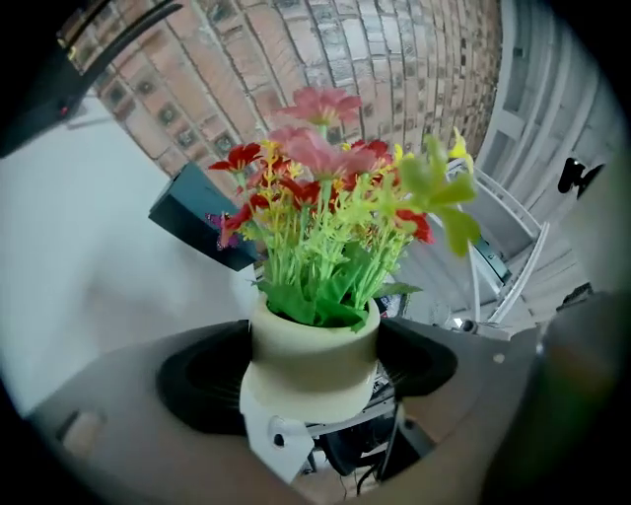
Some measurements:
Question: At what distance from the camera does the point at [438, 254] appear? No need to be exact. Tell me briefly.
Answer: The camera depth at the point at [438, 254] is 574 mm.

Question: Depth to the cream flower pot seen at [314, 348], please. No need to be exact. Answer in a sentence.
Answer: From where the picture was taken, the cream flower pot seen at [314, 348] is about 70 mm away.

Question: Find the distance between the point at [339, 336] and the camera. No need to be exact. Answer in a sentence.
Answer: The point at [339, 336] appears at a camera distance of 72 mm.

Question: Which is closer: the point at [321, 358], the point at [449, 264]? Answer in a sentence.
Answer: Comparing the point at [321, 358] with the point at [449, 264], the nearer to the camera is the point at [321, 358].

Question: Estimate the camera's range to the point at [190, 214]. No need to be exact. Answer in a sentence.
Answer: The distance from the camera to the point at [190, 214] is 196 mm.

